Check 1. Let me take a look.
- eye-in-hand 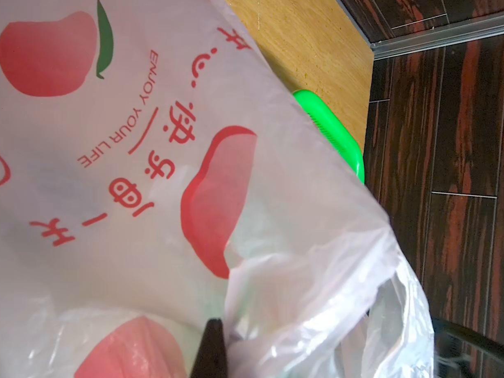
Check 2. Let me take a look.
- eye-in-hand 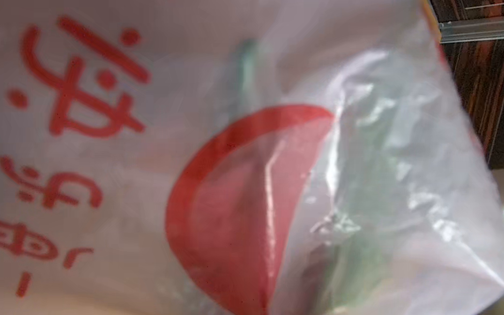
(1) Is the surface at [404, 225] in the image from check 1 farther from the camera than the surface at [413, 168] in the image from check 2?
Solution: Yes.
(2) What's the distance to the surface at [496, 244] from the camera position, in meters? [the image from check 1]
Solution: Around 0.627m.
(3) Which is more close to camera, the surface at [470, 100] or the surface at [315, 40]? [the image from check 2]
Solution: The surface at [315, 40].
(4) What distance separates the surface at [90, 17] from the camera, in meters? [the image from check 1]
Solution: Around 0.143m.
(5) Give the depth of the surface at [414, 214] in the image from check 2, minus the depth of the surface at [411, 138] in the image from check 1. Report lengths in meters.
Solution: -0.680m.
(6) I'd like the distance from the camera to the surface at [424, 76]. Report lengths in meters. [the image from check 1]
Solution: Around 0.735m.
